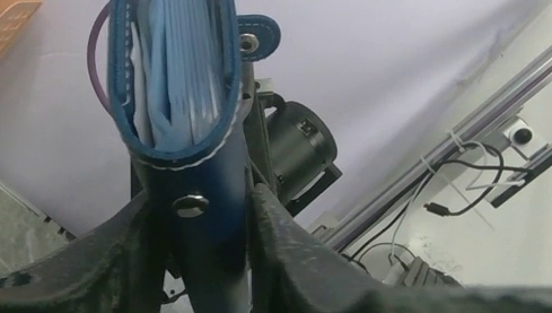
> Which is farther away in this picture, pixel (x=212, y=177) or pixel (x=321, y=51)? Tell me briefly.
Farther: pixel (x=321, y=51)
> Estimate the camera's range to pixel (x=550, y=77). I need it in inches. Tell me briefly.
Maybe 29.2 inches.
> Need depth of pixel (x=520, y=272) from the camera. I need it in inches. Tell me briefly.
Estimated at 45.1 inches.
> How much larger is the depth of pixel (x=445, y=96) than that of pixel (x=150, y=2)? I need it in inches. Tell me briefly.
About 28.7 inches.
> I want to know how far pixel (x=342, y=226) is from the camera. I need it in inches. Tell me briefly.
33.1 inches or so.
